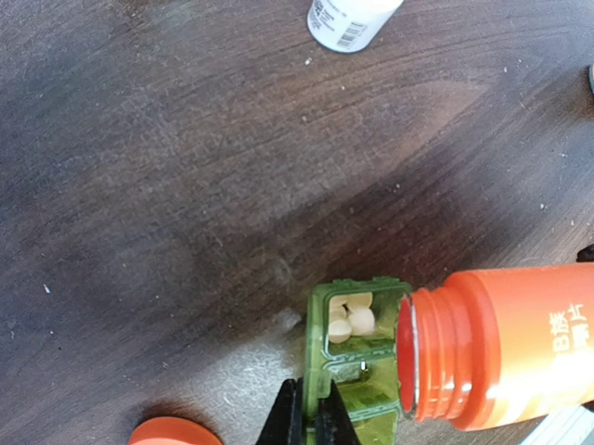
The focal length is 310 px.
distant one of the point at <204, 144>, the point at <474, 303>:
The point at <204, 144>
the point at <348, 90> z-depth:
13.3 cm
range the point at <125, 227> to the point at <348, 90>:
11.6 cm
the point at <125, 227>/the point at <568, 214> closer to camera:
The point at <125, 227>
